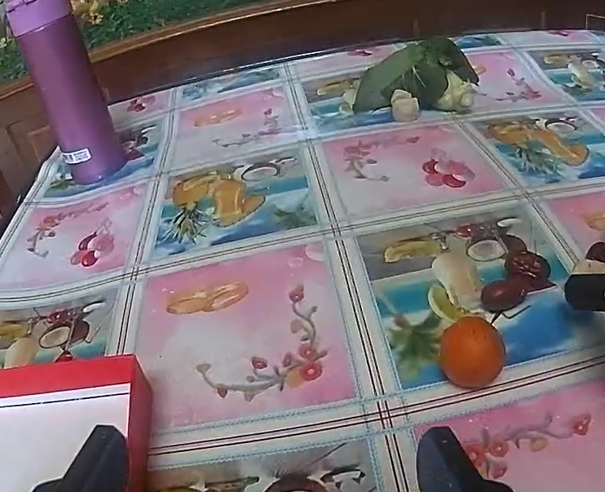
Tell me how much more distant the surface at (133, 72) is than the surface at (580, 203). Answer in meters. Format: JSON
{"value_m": 0.884}
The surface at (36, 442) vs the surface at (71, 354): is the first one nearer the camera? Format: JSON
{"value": true}
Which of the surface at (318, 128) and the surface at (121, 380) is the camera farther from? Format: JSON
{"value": "surface at (318, 128)"}
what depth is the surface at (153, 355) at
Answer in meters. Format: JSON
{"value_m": 0.277}
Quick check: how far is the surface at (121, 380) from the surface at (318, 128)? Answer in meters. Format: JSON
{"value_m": 0.318}
